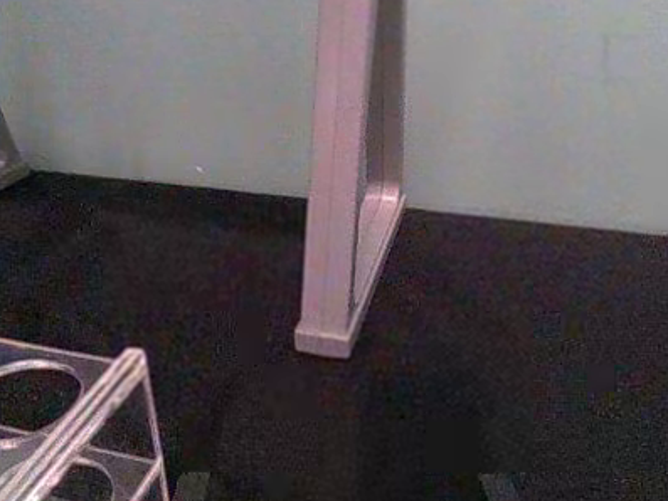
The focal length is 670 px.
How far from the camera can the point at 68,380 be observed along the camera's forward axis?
27.3 centimetres

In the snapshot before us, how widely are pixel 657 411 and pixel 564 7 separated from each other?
22.8 cm

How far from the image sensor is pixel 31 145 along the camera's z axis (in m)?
0.493

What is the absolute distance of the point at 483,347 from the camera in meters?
0.301

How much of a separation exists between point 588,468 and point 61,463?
182 mm

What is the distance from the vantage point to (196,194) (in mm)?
458

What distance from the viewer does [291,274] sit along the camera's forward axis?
1.179ft

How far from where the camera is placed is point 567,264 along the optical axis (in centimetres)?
37.5

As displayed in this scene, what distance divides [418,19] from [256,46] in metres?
0.103

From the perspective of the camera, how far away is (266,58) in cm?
42.8

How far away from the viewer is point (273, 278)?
35.5cm

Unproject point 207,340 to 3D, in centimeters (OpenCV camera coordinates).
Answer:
(-5.8, 4.2, 30.3)

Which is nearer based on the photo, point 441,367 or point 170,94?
point 441,367

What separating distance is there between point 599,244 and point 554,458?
193mm

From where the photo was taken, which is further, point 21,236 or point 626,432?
point 21,236

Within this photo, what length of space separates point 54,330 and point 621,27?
339 millimetres

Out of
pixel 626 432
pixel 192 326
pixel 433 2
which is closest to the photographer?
pixel 626 432

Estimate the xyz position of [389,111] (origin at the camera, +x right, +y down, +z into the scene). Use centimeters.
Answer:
(3.1, -7.8, 37.8)

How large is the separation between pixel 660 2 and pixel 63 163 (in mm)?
405

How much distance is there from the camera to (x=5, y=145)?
462 mm

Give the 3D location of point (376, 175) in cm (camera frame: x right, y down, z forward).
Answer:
(2.5, -4.5, 40.4)

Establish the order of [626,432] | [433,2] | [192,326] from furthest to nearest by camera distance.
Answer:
[433,2] > [192,326] > [626,432]
